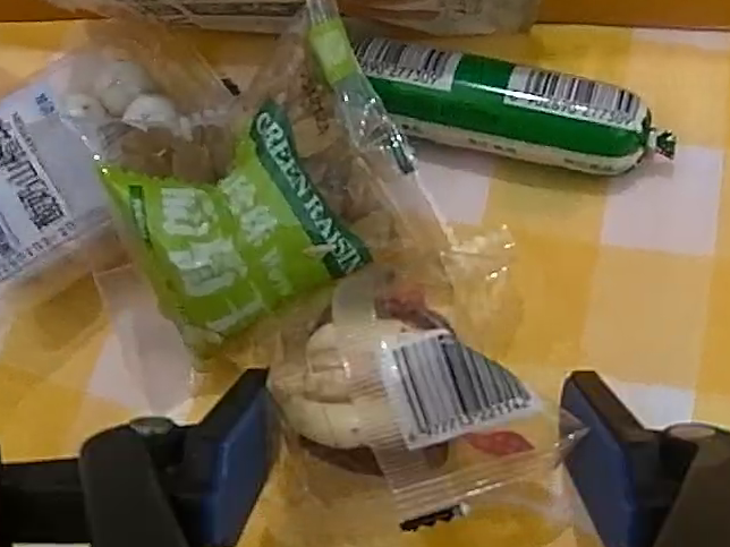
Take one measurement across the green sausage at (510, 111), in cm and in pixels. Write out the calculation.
Actual span: about 2.2 cm
Edges: (501, 157), (521, 65)
Span in the image = sqrt((521 - 501)^2 + (157 - 65)^2) = 94 px
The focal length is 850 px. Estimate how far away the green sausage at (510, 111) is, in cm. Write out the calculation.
Distance from the camera = focal length * actual span / span in the image = 850 * 2.2 / 94 = 19.9 cm
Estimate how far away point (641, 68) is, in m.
0.218
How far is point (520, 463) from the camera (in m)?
0.121
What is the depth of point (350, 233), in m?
0.162
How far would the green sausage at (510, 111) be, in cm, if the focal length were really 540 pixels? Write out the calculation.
Distance from the camera = focal length * actual span / span in the image = 540 * 2.2 / 94 = 12.6 cm
